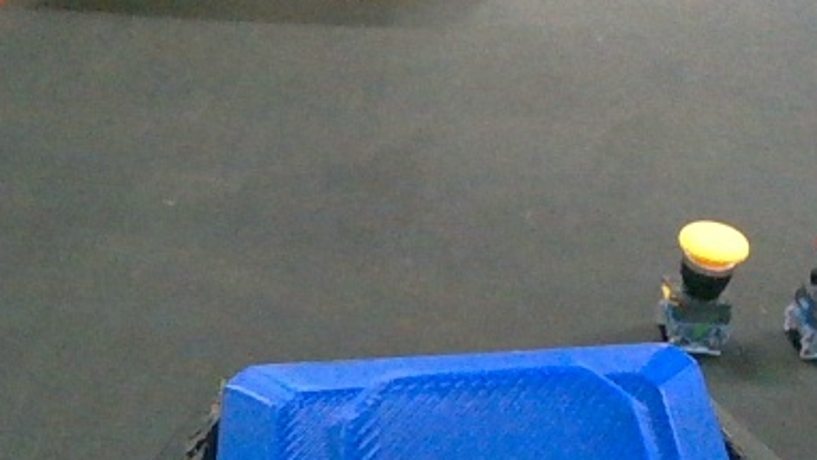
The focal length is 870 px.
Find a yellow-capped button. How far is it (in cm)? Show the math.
Position in the image: (713, 247)
Endpoints: (678, 237), (746, 254)
Size in the image = √((746 − 678)² + (254 − 237)²) = 70 px
Real size ≈ 3.8 cm
Distance = focal length × real size / size in the image = 870 × 3.8 / 70 = 47.2 cm
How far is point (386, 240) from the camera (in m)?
0.65
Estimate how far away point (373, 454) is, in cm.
7.4
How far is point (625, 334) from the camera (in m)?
0.55
